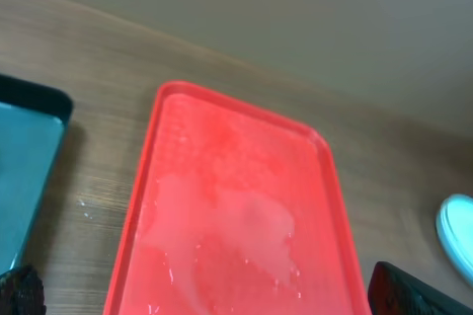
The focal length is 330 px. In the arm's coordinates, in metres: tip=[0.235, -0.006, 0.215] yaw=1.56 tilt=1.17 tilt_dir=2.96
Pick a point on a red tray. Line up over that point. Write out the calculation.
Red tray: pixel (238, 271)
Where the gripper would land: below the image
Error right in the image ≈ 0.132 m
Error up in the image ≈ 0.104 m
Image right, in the arm's axes = (cos(yaw), sin(yaw)) = (cos(1.56), sin(1.56)) = (0.011, 1.000)
Image up, in the arm's axes = (-sin(yaw), cos(yaw)) = (-1.000, 0.011)
Move = error right × image right + error up × image up = 0.132 × (0.011, 1.000) + 0.104 × (-1.000, 0.011) = (-0.103, 0.133) m
Goal = tip + move = (0.235, -0.006) + (-0.103, 0.133) = (0.132, 0.127) m
Distance to move = √((-0.103)² + 0.133²) = 0.168 m
Already lined up (within 0.02 m)? 0.168 ≥ 0.02, so no
